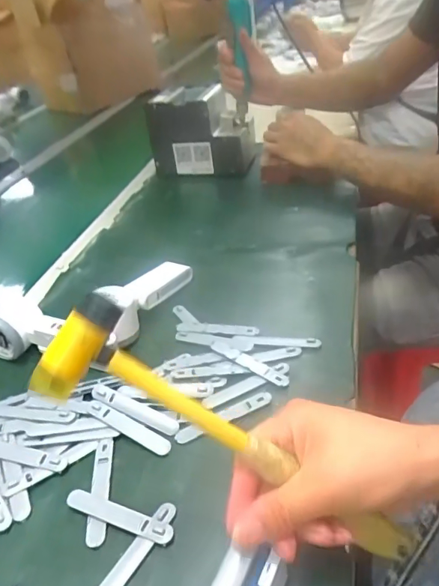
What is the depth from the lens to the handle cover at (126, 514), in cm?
36.1
